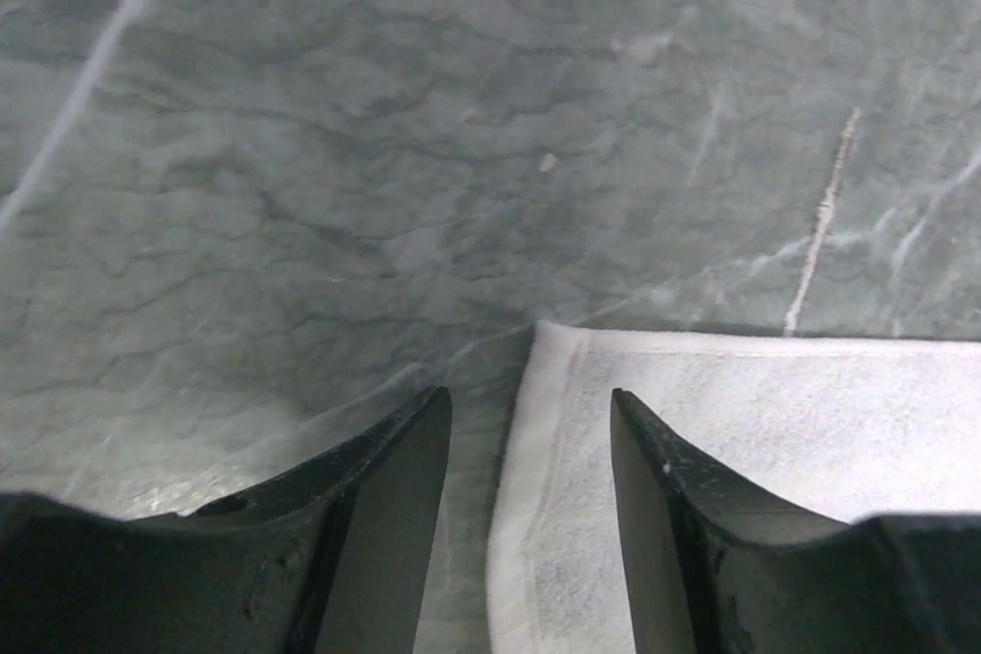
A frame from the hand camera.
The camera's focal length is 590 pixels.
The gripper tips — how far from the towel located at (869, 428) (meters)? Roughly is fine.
0.15m
